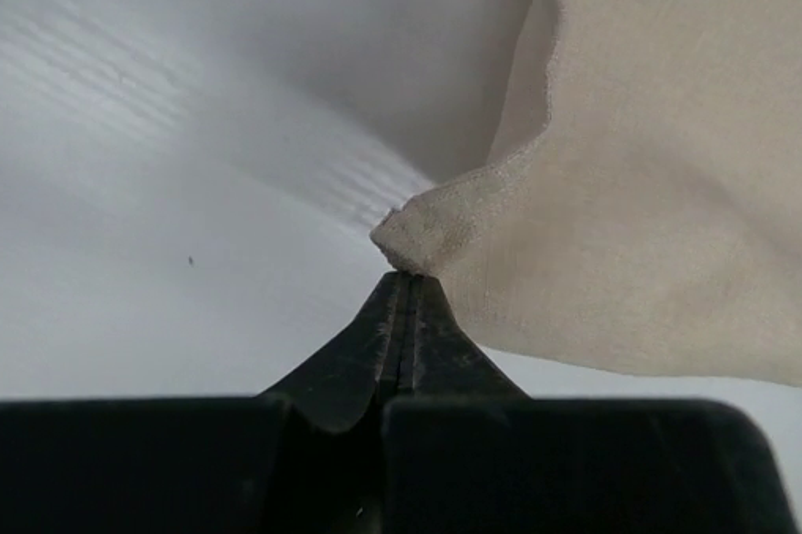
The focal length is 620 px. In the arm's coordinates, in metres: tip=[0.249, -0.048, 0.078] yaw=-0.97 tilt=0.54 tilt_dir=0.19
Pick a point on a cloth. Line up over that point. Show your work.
Cloth: at (703, 202)
Spot straight below the gripper: (372, 190)
Offset right in the image: about 0.118 m
Offset up in the image: about -0.010 m
Image right, in the arm's axes = (cos(yaw), sin(yaw)) = (cos(-0.97), sin(-0.97)) = (0.565, -0.825)
Image up, in the arm's axes = (-sin(yaw), cos(yaw)) = (0.825, 0.565)
Move = offset right * image right + offset up * image up = 0.118 * (0.565, -0.825) + (-0.010) * (0.825, 0.565) = (0.058, -0.103) m
Goal = tip + move = (0.249, -0.048) + (0.058, -0.103) = (0.307, -0.151) m
Length of the move = sqrt(0.058^2 + (-0.103)^2) = 0.118 m
Lined up to begin with (within 0.02 m)? 0.118 >= 0.02, so no
